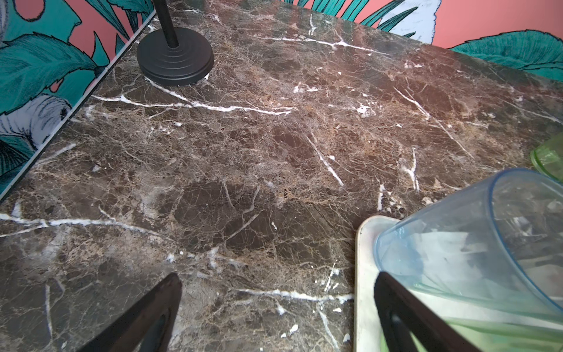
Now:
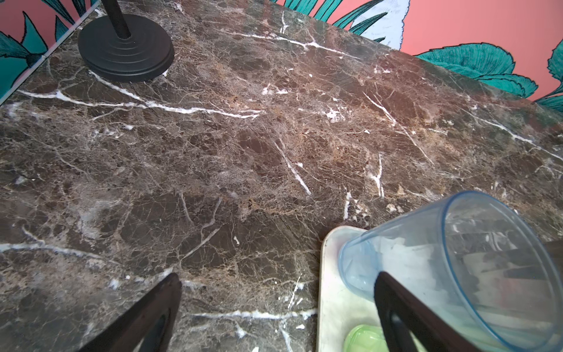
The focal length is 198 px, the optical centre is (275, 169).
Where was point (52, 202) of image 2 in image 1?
[120, 187]
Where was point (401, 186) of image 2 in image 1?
[437, 179]
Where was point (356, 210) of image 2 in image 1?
[390, 202]
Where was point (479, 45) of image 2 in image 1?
[524, 32]
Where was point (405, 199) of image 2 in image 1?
[443, 192]
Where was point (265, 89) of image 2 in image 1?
[296, 87]
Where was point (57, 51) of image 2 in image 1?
[120, 62]
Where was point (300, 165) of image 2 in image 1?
[332, 157]
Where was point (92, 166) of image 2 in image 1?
[150, 157]
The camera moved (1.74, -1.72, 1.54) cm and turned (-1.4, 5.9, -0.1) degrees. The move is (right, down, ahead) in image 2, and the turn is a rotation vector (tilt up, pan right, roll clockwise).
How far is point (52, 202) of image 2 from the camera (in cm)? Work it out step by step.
Same point in image 1: (120, 187)
Lens distortion: small
With the camera's turn undone = (120, 187) rotated by (1.4, -5.9, 0.1) degrees = (84, 183)
Parallax in x = 84 - 52 = 32 px
Pixels from centre = 84 - 275 = -191 px
Depth = (focal length * move right - pixels from centre * move ahead) / parallax = (198 * 1.74 - (-191) * 1.54) / 32 = (344.52 - (-294.14)) / 32 = 638.66 / 32 = 20.0 cm
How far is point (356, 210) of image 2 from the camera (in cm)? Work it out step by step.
Same point in image 1: (390, 202)
Lens distortion: small
With the camera's turn undone = (390, 202) rotated by (1.4, -5.9, 0.1) degrees = (364, 196)
Parallax in y = 196 - 210 = -14 px
Pixels from centre = 196 - 169 = 27 px
Depth = (focal length * move down - pixels from centre * move ahead) / parallax = (198 * (-1.72) - 27 * 1.54) / (-14) = (-340.56 - 41.58) / (-14) = -382.14 / (-14) = 27.3 cm
